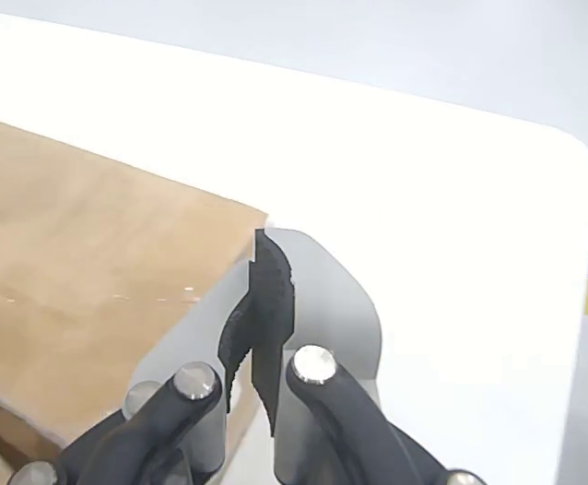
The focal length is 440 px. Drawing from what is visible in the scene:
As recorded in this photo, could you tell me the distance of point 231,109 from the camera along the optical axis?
19.04 inches

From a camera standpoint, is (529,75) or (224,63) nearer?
(224,63)

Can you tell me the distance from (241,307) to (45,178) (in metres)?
0.158

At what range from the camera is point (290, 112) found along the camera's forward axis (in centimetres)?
47.4

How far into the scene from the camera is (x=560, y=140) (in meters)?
0.433

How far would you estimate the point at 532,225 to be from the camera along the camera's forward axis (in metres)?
0.381

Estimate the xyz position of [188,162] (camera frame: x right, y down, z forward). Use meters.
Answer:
(-0.109, -0.078, 0.442)

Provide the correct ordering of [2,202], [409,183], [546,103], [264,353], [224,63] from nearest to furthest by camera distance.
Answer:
[264,353] < [2,202] < [409,183] < [224,63] < [546,103]

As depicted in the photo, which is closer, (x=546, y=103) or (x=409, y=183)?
(x=409, y=183)

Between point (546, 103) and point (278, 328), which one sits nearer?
point (278, 328)

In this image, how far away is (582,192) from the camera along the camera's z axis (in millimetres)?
398

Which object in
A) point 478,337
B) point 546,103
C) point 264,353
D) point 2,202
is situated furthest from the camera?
point 546,103

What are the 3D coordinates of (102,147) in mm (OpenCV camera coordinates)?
(-206, -100, 462)

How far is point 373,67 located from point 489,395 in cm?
138.7

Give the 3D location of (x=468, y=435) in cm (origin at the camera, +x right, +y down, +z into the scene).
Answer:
(11.5, 12.9, 29.1)

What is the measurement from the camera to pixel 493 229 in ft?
1.252

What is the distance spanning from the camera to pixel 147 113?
1.602 ft

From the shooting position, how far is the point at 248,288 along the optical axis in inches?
4.47

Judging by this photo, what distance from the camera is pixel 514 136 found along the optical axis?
438mm

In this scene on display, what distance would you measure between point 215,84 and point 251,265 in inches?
17.30

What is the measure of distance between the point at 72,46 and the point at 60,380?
56.8 cm

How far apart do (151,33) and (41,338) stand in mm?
1797

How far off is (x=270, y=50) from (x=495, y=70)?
29.74 inches
